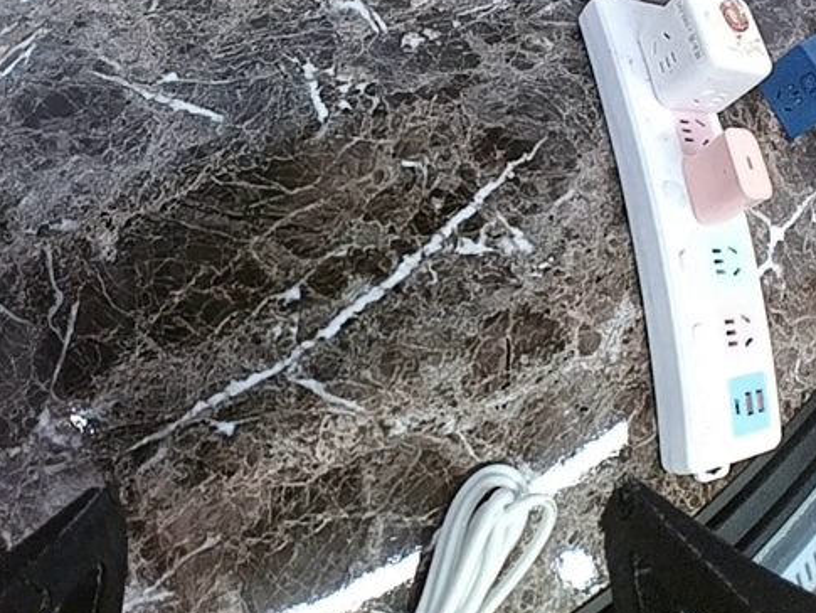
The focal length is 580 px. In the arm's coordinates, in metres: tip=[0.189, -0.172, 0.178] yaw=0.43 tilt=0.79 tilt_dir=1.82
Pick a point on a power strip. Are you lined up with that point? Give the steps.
Power strip: at (707, 329)
Going straight down, the gripper lands at: (305, 464)
Gap right in the picture ≈ 0.213 m
Gap up in the picture ≈ 0.055 m
Picture right, in the arm's axes = (cos(yaw), sin(yaw)) = (cos(0.43), sin(0.43)) = (0.909, 0.417)
Picture up, in the arm's axes = (-sin(yaw), cos(yaw)) = (-0.417, 0.909)
Move = gap right · picture right + gap up · picture up = 0.213 · (0.909, 0.417) + 0.055 · (-0.417, 0.909) = (0.171, 0.139) m
New position = tip + move = (0.189, -0.172) + (0.171, 0.139) = (0.360, -0.033) m
Distance to move = √(0.171² + 0.139²) = 0.220 m
Lined up (within 0.02 m)? 0.220 ≥ 0.02, so no
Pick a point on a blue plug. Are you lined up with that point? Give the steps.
Blue plug: at (813, 83)
Going straight down, the gripper lands at: (305, 464)
Gap right in the picture ≈ 0.367 m
Gap up in the picture ≈ 0.228 m
Picture right, in the arm's axes = (cos(yaw), sin(yaw)) = (cos(0.43), sin(0.43)) = (0.909, 0.417)
Picture up, in the arm's axes = (-sin(yaw), cos(yaw)) = (-0.417, 0.909)
Move = gap right · picture right + gap up · picture up = 0.367 · (0.909, 0.417) + 0.228 · (-0.417, 0.909) = (0.239, 0.360) m
New position = tip + move = (0.189, -0.172) + (0.239, 0.360) = (0.428, 0.188) m
Distance to move = √(0.239² + 0.360²) = 0.432 m
Lined up (within 0.02 m)? 0.432 ≥ 0.02, so no
